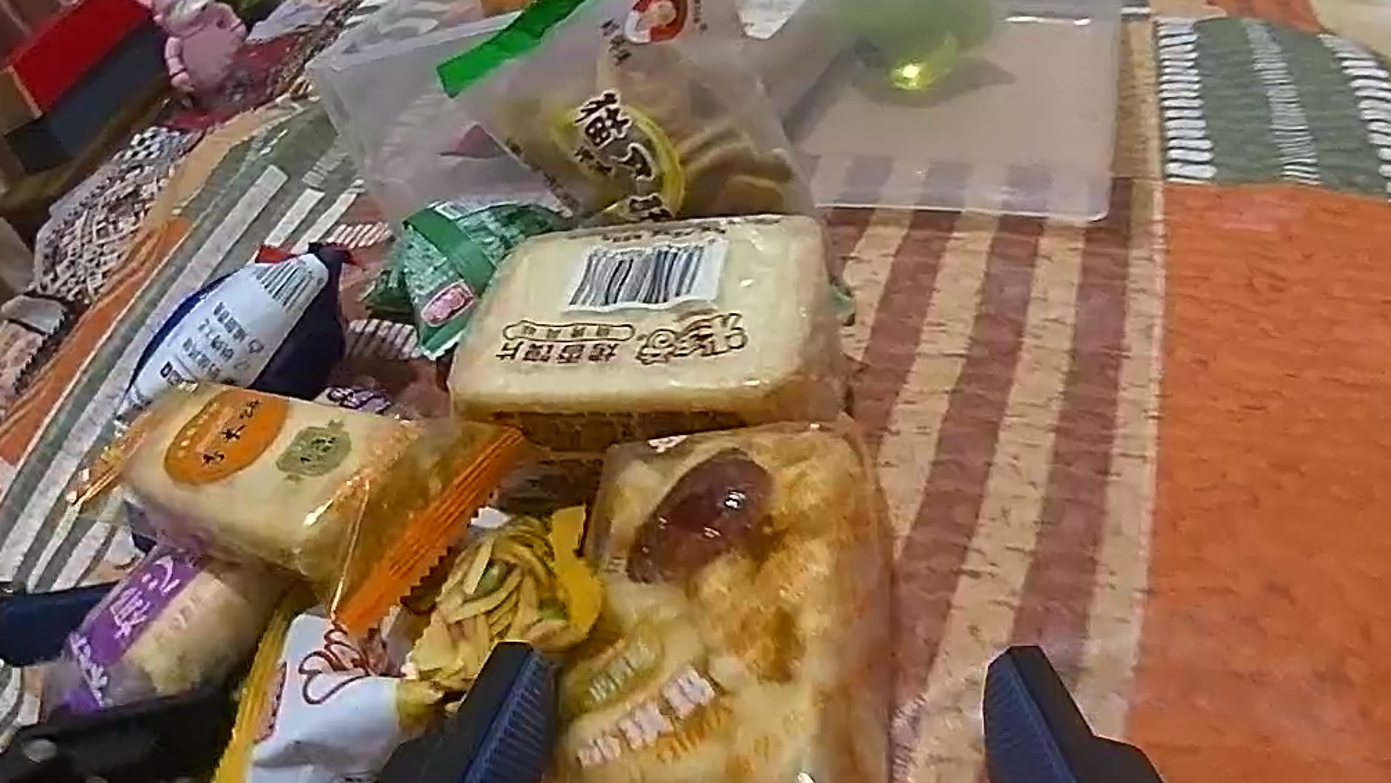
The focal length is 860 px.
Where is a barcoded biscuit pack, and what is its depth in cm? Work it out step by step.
Location: (651, 336)
Opposite edges: (458, 354), (837, 309)
Size in pixels = sqrt((837 - 458)^2 + (354 - 309)^2) = 382 px
True size: about 7.5 cm
Depth = focal length * true size / size in pixels = 860 * 7.5 / 382 = 16.9 cm
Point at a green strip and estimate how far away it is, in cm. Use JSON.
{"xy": [577, 0], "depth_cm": 17.8}
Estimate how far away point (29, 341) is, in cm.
65.1
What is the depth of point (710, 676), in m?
0.114
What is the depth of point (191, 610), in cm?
14.7
